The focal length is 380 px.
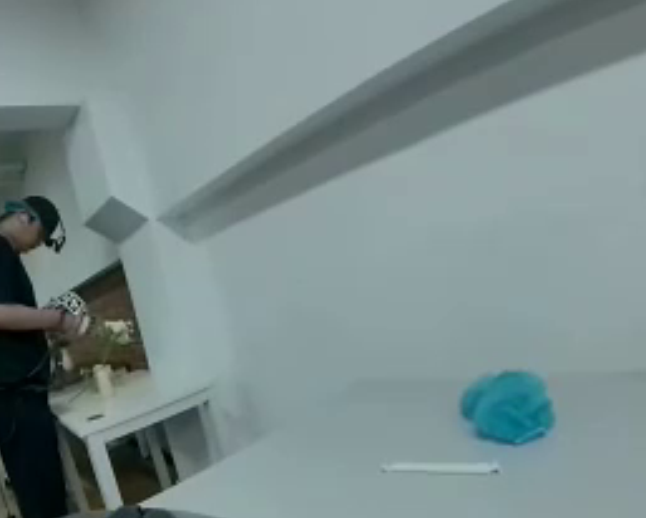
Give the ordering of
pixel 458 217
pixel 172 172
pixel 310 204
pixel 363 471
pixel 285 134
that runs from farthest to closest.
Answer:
1. pixel 172 172
2. pixel 310 204
3. pixel 285 134
4. pixel 458 217
5. pixel 363 471

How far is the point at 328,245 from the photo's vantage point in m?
1.235

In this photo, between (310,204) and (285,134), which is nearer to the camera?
(285,134)

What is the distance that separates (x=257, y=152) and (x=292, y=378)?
789 millimetres

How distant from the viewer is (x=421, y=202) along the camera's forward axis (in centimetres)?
105.5

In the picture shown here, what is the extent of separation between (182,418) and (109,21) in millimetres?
1939

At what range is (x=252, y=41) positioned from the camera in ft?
3.631

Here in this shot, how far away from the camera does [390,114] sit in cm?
106.7

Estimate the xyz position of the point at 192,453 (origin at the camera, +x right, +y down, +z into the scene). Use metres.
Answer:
(-0.556, 0.918, 1.575)

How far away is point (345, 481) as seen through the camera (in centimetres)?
55.1

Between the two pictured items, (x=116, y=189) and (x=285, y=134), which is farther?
(x=116, y=189)

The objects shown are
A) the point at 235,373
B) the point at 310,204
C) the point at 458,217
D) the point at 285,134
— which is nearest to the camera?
the point at 458,217

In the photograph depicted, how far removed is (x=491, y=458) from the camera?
0.546m

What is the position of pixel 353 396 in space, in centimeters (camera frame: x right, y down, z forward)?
(8.7, 32.7, 94.1)

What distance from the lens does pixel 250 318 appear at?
147.8cm

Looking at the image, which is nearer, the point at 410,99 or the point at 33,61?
the point at 410,99

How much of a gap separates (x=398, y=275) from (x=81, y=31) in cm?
186.5

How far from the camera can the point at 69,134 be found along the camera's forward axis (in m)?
1.582

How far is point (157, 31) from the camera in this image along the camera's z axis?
133.7 cm

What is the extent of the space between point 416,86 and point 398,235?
376 millimetres

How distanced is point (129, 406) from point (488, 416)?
1.132 m

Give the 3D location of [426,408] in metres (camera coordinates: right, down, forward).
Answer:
(0.223, 0.290, 0.788)

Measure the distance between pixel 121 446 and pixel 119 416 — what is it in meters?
1.781
